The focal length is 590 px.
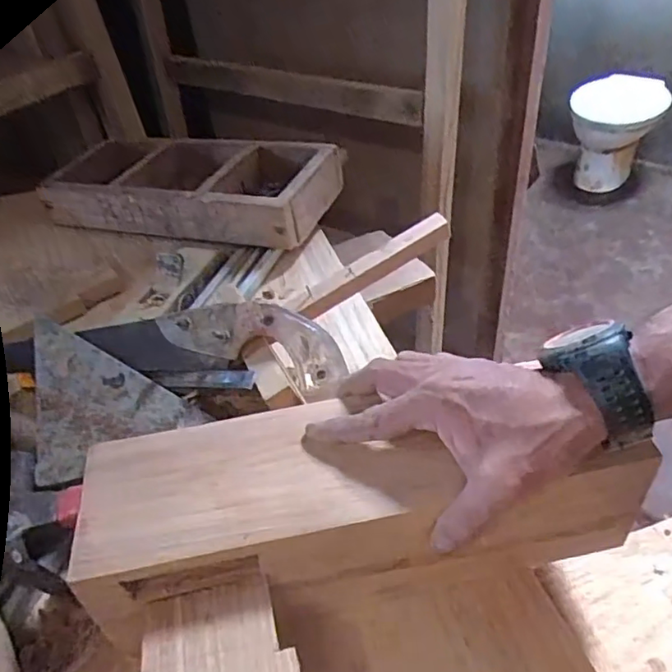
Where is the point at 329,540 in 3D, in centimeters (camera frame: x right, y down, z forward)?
(-0.4, 12.0, 34.6)

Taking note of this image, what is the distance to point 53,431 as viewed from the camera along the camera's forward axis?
1.604ft

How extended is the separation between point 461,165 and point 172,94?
62.1cm

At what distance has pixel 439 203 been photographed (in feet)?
3.469

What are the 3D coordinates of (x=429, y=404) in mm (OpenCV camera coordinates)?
(56, 41, 351)

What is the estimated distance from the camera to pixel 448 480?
0.354 m

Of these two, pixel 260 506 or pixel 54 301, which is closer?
pixel 260 506

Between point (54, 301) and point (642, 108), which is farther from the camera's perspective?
point (642, 108)

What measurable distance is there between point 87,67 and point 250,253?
22.95 inches

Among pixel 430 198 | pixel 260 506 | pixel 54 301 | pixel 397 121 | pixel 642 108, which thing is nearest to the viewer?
pixel 260 506

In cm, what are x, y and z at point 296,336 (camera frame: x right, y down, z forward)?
(-3.3, 0.0, 49.1)

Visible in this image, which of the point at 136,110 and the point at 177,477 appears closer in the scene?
the point at 177,477

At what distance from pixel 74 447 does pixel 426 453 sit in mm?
292

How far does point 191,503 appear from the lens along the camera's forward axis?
0.359m

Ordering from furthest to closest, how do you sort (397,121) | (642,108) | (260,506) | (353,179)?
1. (642,108)
2. (353,179)
3. (397,121)
4. (260,506)

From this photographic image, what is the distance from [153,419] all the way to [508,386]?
11.82 inches

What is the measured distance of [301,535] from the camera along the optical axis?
1.115 feet

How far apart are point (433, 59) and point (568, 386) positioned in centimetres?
89.7

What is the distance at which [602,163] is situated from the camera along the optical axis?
6.749 feet

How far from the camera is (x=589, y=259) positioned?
2043 millimetres

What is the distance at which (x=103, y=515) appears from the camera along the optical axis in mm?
357

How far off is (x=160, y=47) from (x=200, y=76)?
0.087 m

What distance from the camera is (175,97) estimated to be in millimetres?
1223
